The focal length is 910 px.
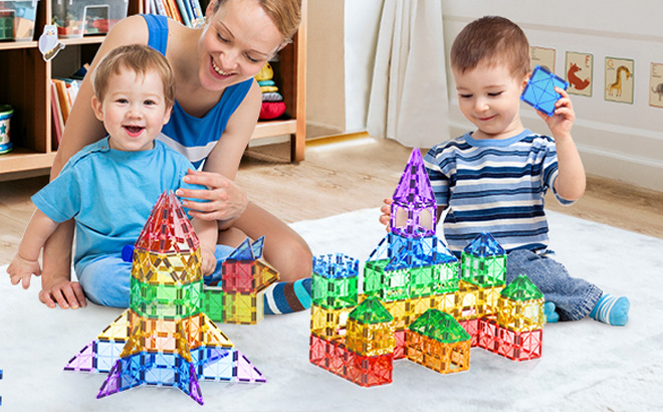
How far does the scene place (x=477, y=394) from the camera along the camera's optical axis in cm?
133

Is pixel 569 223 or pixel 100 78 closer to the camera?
pixel 100 78

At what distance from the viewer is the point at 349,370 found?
1.35m

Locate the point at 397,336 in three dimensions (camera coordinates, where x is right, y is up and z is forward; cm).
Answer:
(10, -20, 139)

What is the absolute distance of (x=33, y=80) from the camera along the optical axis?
8.42ft

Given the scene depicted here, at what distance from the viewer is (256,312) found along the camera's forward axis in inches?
58.6

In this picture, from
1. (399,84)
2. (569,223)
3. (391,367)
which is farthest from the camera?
(399,84)

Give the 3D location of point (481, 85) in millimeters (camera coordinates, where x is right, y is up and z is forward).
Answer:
(275, 220, 1657)

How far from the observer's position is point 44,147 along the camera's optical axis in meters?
2.56

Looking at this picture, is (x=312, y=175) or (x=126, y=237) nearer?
(x=126, y=237)

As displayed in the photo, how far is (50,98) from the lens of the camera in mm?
2555

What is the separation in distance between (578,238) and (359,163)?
3.64 ft

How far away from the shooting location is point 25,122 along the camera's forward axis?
8.55ft

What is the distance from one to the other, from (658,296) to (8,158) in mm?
1715

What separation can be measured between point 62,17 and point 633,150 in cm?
179

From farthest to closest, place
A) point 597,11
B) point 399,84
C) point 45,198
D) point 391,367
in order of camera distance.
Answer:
point 399,84
point 597,11
point 45,198
point 391,367

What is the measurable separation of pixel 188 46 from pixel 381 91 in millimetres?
1837

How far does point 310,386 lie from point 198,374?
6.6 inches

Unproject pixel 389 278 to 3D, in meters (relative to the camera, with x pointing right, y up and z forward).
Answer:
(0.08, -0.11, 1.32)

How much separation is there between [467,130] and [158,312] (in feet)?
7.52

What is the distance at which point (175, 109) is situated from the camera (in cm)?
171

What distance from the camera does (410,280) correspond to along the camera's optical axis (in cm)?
134
